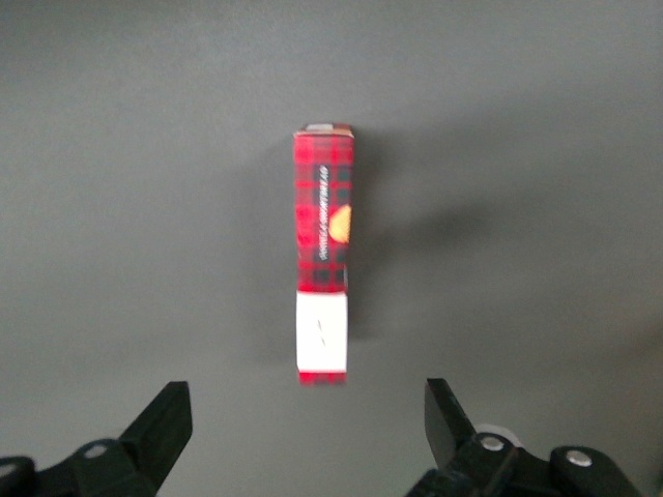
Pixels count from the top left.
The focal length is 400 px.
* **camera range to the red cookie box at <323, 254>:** 0.303 m
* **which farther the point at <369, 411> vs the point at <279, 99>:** the point at <369, 411>
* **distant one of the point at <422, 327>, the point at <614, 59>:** the point at <422, 327>
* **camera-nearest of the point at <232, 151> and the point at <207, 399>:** the point at <232, 151>
